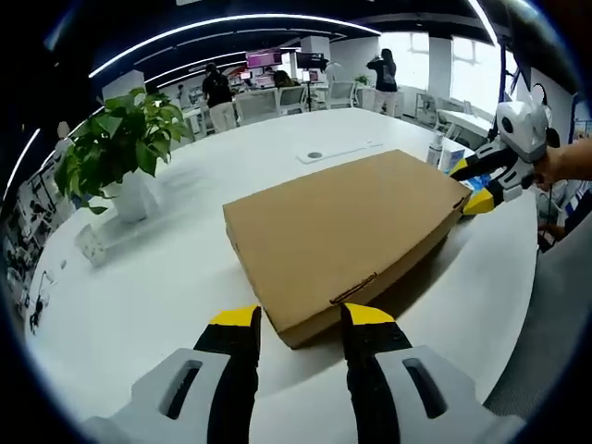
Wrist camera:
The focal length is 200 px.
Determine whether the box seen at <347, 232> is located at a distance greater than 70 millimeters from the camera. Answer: Yes.
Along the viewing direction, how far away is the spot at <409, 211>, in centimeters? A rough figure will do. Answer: Its depth is about 18 centimeters.
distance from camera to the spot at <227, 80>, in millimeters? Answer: That's 2029 millimeters.
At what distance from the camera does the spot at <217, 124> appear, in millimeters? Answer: It's 2299 millimeters away.
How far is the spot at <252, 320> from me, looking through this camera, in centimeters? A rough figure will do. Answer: It's about 9 centimeters away.
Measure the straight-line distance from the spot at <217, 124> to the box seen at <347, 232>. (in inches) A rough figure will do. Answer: Just about 110 inches.
